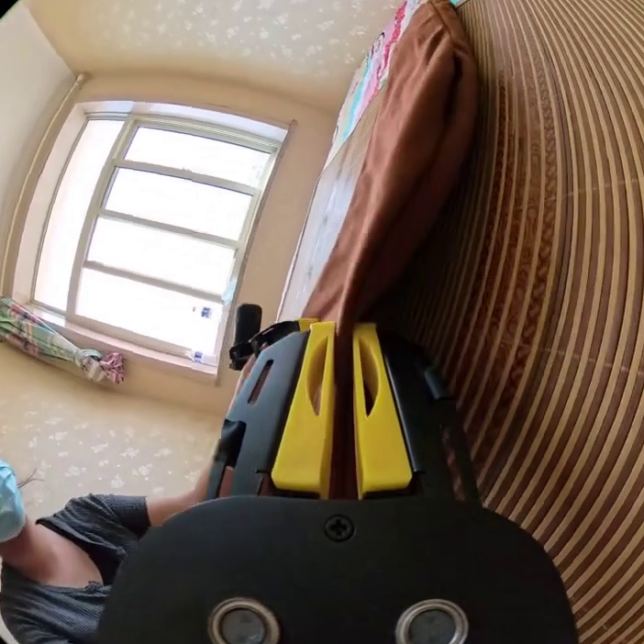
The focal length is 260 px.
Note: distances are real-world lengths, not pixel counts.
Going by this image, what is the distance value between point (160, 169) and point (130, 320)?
1.27 metres

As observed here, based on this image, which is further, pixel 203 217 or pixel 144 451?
pixel 203 217

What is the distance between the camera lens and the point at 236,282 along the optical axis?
1.77 meters

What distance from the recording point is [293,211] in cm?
174.9

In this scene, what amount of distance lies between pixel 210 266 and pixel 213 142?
3.507 feet

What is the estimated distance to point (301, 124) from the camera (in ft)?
5.42

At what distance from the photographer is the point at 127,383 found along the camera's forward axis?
5.589 ft

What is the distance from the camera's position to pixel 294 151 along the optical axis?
1683mm

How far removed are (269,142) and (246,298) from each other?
1265mm

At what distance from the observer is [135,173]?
5.524ft

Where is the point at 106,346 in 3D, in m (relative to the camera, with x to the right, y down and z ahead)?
(-1.680, 0.167, 1.619)

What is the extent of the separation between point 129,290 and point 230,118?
61.61 inches

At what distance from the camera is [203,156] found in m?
1.77

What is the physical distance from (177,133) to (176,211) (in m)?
0.75

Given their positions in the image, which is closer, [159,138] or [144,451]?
[144,451]

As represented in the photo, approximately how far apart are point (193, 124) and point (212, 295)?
149.6 centimetres

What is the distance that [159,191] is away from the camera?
5.731 feet

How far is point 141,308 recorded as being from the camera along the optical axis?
5.962ft

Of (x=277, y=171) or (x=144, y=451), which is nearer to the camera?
(x=144, y=451)

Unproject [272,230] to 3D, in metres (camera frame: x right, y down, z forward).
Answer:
(-0.355, -0.640, 1.750)

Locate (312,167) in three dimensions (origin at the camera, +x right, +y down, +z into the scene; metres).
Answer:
(-0.084, -1.132, 1.719)
